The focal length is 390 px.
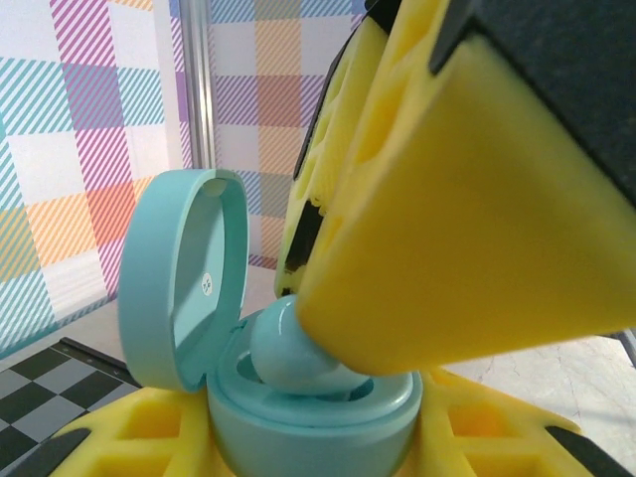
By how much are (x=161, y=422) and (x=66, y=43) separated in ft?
2.013

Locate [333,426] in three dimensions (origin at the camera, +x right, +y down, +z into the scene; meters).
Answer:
(0.003, 0.029, 0.061)

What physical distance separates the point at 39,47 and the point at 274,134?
36.6 centimetres

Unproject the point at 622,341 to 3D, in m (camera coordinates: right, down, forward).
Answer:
(0.423, 0.139, 0.527)

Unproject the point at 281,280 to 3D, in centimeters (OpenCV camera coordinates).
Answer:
(-0.6, 0.8, 7.3)

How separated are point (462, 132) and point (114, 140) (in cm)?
67.6

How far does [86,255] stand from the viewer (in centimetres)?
59.1

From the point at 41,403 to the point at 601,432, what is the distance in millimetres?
527

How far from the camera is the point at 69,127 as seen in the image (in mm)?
538

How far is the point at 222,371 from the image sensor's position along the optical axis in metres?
0.073

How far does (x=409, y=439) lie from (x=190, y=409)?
39 mm

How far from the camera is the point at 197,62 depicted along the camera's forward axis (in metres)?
0.709

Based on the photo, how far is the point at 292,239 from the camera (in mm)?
73

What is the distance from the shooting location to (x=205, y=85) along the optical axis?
2.397ft

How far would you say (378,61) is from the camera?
77 mm

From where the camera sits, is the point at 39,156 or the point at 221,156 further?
the point at 221,156

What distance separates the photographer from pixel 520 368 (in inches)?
18.36

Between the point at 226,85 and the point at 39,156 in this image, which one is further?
the point at 226,85

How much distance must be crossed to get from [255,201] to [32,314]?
415mm

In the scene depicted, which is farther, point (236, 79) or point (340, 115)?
point (236, 79)

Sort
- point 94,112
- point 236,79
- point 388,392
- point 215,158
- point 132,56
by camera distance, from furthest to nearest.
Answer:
1. point 215,158
2. point 236,79
3. point 132,56
4. point 94,112
5. point 388,392

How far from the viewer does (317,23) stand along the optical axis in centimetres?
63.1

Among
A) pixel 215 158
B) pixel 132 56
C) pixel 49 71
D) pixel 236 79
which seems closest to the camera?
pixel 49 71
